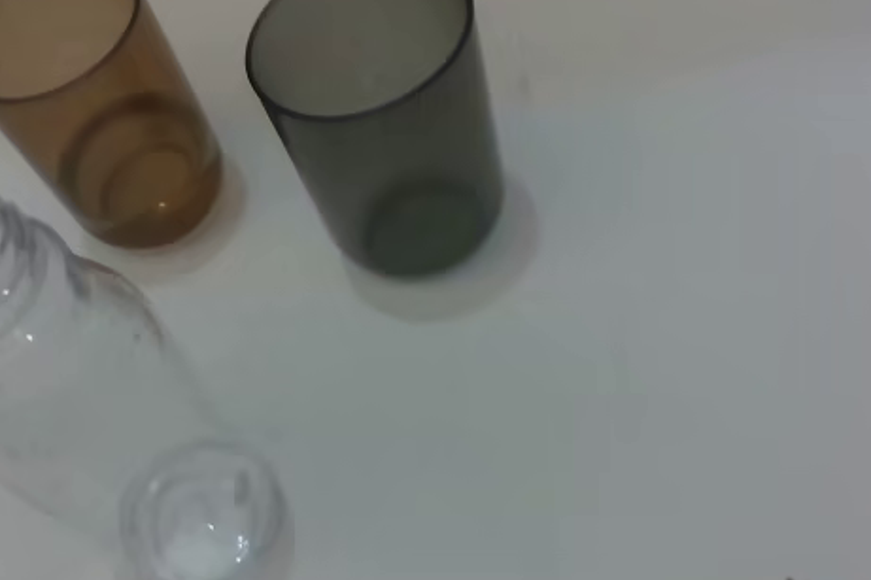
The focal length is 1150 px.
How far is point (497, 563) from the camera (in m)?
0.35
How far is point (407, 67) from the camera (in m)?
0.39
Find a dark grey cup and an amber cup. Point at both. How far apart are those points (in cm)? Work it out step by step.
Dark grey cup: at (363, 63), depth ≈ 39.5 cm
Amber cup: at (65, 57), depth ≈ 43.2 cm
Offset in the image plane ≈ 11.0 cm
Depth offset = 43.2 − 39.5 = 3.7 cm
Straight-line distance = √(offset in the image plane² + depth offset²) = √(11.0² + 3.7²) = 11.6 cm
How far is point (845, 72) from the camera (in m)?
0.42
